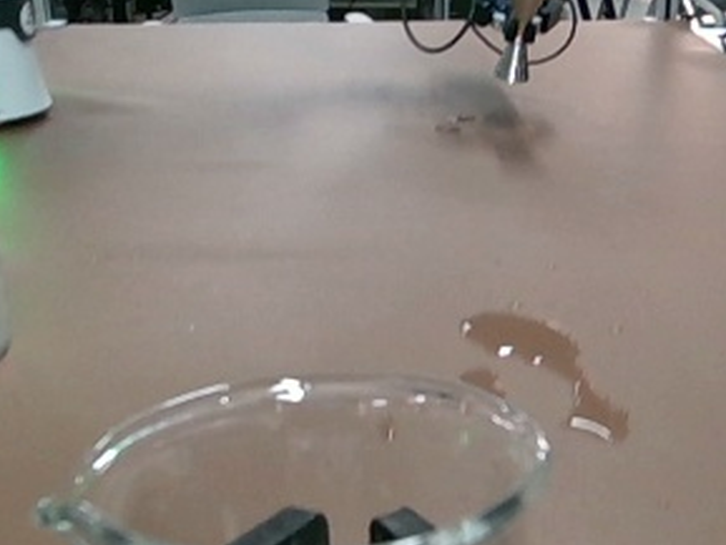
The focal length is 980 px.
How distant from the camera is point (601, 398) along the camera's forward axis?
0.600 metres

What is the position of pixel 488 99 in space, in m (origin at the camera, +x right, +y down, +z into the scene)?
(0.166, -0.229, 1.261)

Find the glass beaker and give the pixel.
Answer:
(295, 493)

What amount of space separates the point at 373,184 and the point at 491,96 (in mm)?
370

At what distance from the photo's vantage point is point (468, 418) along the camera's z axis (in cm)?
20.2

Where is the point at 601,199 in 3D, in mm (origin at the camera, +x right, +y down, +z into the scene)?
(226, -69, 908)

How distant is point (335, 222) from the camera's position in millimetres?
869

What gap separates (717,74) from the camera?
1.356 metres

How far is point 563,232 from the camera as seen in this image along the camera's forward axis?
0.838 meters

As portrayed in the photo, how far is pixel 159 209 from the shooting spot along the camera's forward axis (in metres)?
0.912

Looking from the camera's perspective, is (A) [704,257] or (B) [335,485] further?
(A) [704,257]

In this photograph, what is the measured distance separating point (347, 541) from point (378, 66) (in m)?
1.343

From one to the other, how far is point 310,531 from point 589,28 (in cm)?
166.1

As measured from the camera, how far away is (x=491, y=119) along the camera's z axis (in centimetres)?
117.1

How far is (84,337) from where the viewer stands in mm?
689

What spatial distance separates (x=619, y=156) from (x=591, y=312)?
0.378 m

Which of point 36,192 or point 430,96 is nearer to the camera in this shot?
point 36,192

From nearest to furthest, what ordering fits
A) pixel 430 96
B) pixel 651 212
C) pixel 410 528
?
1. pixel 410 528
2. pixel 651 212
3. pixel 430 96
